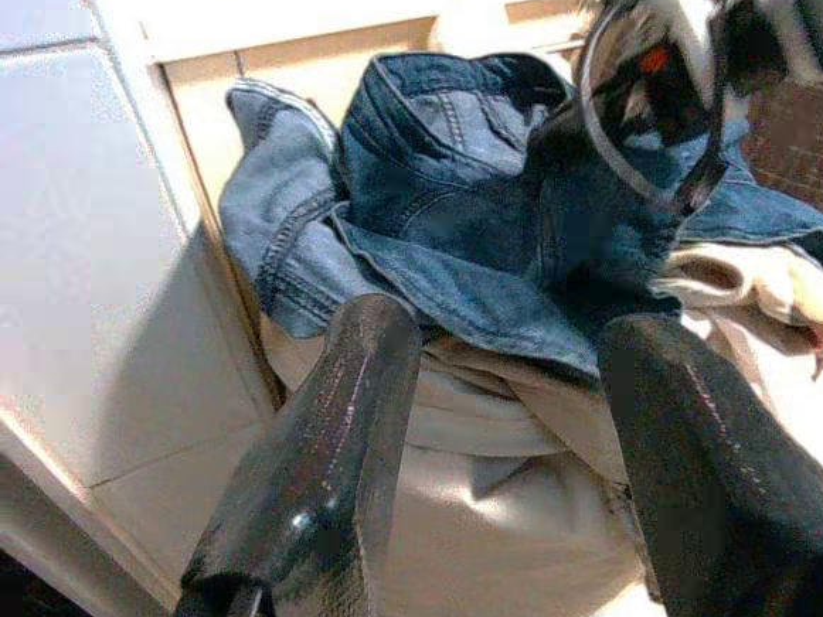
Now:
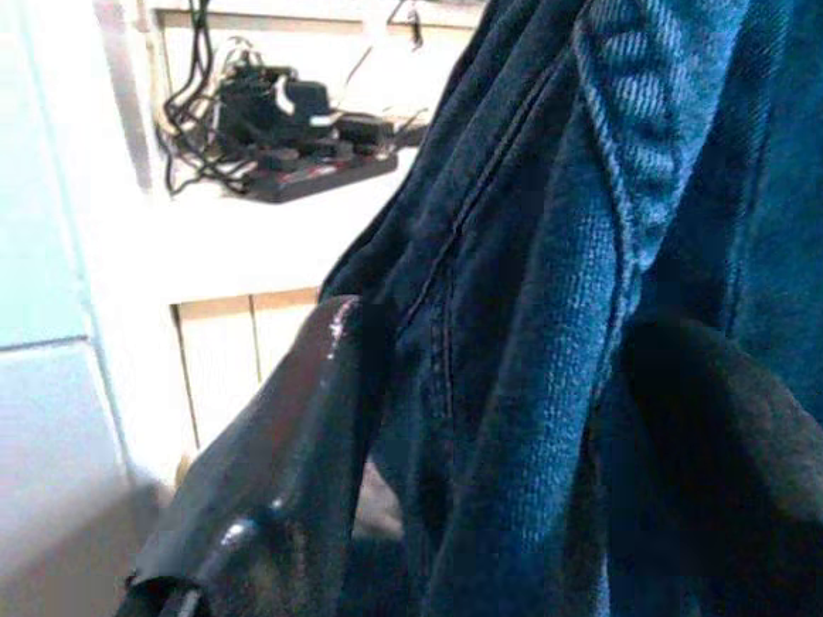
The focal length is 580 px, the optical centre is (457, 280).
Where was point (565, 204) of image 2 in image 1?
moved
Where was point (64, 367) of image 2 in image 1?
[81, 72]
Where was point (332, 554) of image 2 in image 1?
on the gripper
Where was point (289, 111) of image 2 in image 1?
out of view
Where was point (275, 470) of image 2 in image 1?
on the gripper
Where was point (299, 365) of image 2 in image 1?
on the gripper
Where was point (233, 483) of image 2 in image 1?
on the gripper
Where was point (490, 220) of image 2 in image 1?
moved
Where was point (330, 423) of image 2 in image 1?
on the gripper
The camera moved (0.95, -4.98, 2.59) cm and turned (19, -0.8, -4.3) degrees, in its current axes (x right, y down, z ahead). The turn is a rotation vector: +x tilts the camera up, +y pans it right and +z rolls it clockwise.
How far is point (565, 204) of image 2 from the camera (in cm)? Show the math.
Match in image 1: it moved, so can't triangulate
Depth: about 7.9 cm
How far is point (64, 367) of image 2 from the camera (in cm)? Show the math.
Match in image 1: (81, 72)
Lens distortion: small
Without the rotation = (81, 72) rotated by (-19, 0.8, 4.3) degrees = (125, 249)
Disparity in y = 249 - 367 = -118 px
Pixels from centre = 249 - 280 = -31 px
Depth = (focal length * move down - pixels from centre * move ahead) / disparity = (580 * (-4.98) - (-31) * 2.59) / (-118) = (-2888.4 - (-80.29)) / (-118) = -2808.11 / (-118) = 23.8 cm
